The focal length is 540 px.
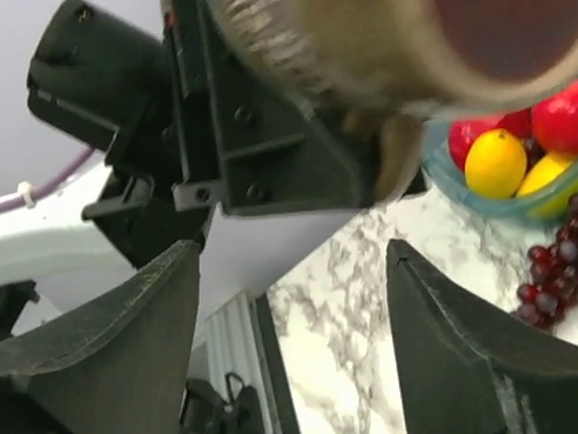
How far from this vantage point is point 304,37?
0.100 meters

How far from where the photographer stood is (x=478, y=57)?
0.081 meters

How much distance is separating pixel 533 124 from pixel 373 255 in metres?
0.285

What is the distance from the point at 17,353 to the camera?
0.079 meters

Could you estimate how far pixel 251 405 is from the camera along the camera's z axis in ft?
2.346

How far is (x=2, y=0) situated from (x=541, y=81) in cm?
68.5

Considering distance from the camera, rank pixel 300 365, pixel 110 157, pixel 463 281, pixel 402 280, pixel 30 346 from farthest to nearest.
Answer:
pixel 300 365, pixel 463 281, pixel 110 157, pixel 402 280, pixel 30 346

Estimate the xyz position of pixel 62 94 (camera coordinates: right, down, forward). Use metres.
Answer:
(-0.112, -0.061, 0.269)

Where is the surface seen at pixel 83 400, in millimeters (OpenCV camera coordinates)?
(-28, 25, 76)

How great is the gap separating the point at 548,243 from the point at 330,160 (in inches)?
19.18

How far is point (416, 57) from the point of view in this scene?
0.080 m

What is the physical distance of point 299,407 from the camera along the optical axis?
0.677 metres

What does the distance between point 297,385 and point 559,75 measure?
661 mm

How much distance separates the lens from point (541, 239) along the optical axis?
0.580 metres

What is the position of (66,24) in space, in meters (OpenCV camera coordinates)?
(-0.106, -0.092, 0.257)

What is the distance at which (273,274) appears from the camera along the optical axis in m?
0.903

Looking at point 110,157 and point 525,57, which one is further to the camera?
point 110,157

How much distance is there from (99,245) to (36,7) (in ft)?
1.359

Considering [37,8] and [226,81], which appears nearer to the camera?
[226,81]

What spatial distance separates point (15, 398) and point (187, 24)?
175mm

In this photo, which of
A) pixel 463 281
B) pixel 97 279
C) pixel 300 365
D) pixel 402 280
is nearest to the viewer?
pixel 402 280

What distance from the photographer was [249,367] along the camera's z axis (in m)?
0.784
